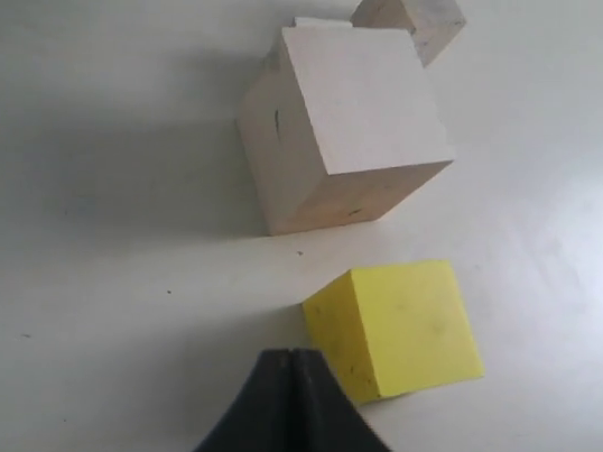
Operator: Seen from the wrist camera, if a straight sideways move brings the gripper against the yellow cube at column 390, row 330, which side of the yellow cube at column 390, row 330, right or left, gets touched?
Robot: Left.
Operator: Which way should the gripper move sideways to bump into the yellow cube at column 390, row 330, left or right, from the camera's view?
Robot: Right.
